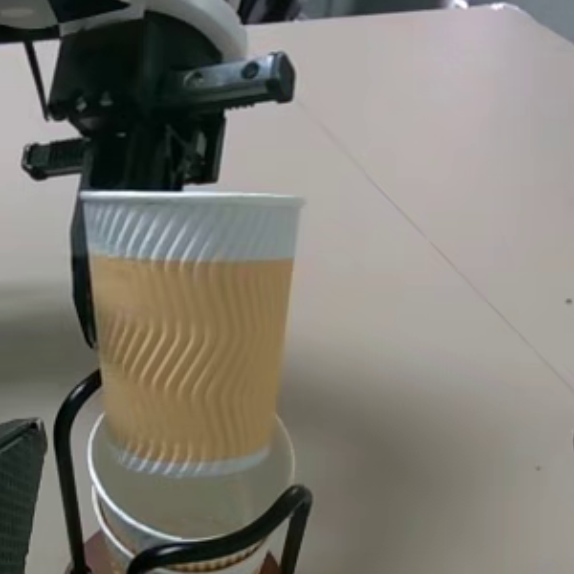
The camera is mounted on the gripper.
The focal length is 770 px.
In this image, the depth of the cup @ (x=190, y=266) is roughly 20.1 cm.
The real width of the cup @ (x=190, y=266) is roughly 5.5 cm.
